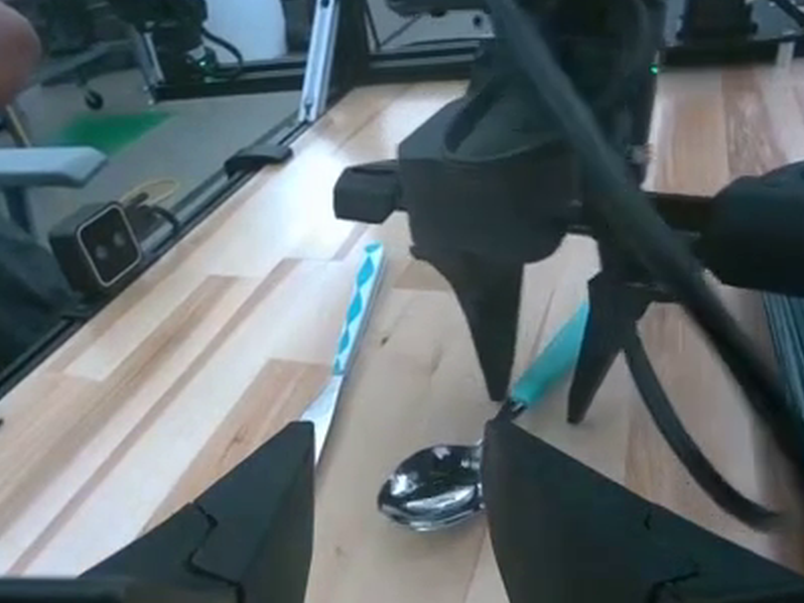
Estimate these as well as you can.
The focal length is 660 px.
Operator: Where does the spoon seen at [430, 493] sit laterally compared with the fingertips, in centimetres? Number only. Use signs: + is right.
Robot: +2.4
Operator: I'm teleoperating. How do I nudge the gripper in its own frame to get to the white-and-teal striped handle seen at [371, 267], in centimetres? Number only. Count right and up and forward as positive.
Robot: +1.0, -4.3, +28.4
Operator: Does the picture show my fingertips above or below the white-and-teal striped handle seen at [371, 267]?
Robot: below
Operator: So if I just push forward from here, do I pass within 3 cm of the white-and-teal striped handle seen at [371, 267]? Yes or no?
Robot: no
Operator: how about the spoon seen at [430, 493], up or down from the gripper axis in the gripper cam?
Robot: down
